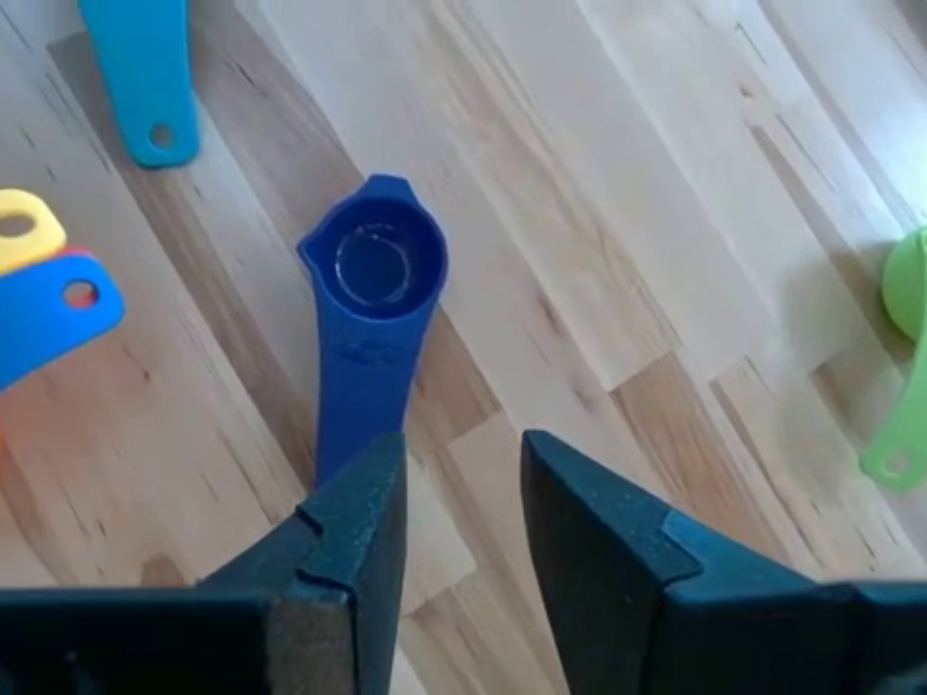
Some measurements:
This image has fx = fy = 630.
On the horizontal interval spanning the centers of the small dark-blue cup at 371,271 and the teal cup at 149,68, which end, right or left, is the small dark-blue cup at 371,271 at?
Right
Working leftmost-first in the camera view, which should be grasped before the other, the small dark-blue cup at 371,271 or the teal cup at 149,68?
The teal cup
